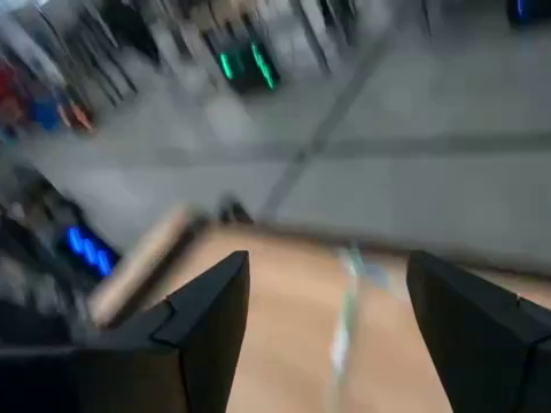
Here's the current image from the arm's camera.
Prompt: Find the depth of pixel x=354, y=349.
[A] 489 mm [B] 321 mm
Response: A

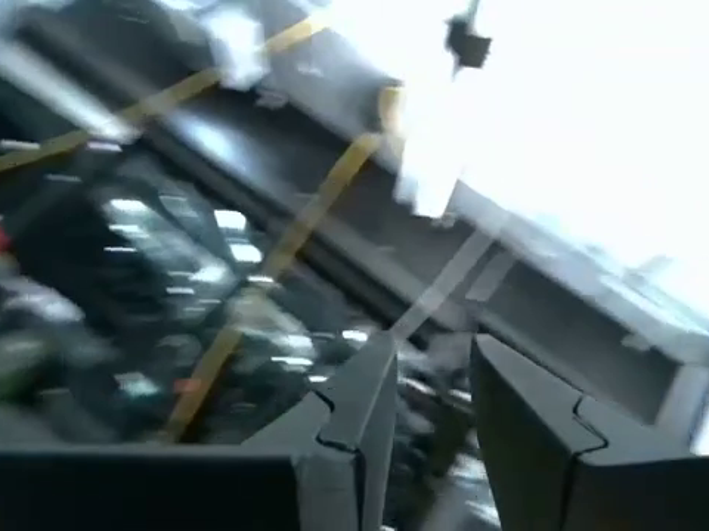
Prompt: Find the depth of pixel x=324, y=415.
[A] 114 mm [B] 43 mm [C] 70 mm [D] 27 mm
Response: C

